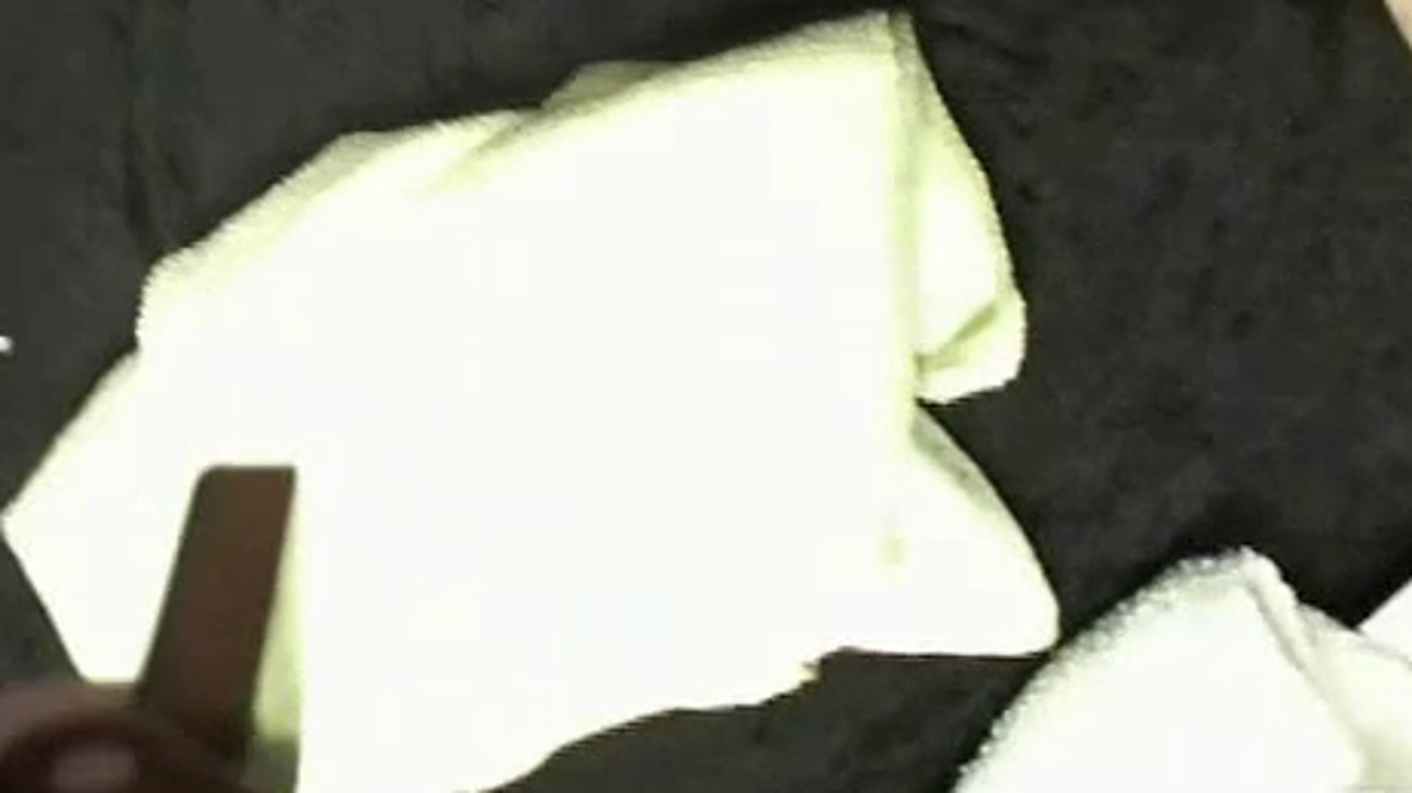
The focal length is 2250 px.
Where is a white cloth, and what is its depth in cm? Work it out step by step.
Location: (580, 323)
Endpoints: (31, 581), (1021, 301)
Size in pixels = √((1021 − 31)² + (581 − 301)²) = 1029 px
Real size ≈ 22.2 cm
Distance from the camera = focal length × real size / size in pixels = 2250 × 22.2 / 1029 = 48.5 cm
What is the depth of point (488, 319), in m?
0.447
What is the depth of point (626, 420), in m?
0.464
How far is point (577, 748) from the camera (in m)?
0.551
